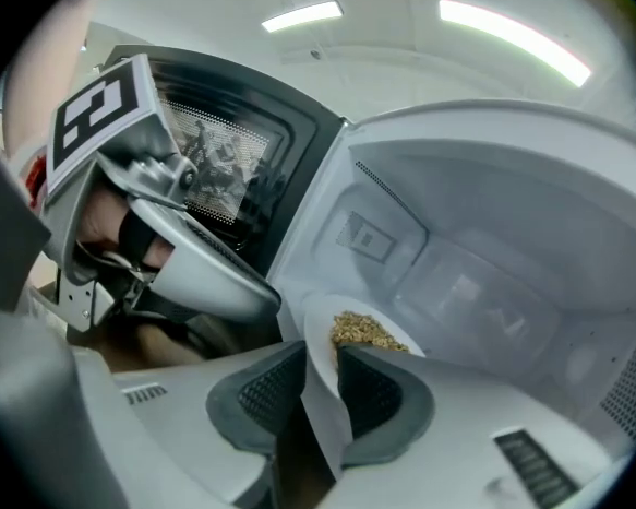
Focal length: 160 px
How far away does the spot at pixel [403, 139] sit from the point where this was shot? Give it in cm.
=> 9.7 cm
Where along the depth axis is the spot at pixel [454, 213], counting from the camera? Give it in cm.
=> 17.0 cm
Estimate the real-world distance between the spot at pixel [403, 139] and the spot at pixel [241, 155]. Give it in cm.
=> 15.9 cm
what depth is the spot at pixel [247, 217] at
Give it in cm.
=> 18.4 cm
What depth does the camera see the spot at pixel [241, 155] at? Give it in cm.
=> 15.8 cm
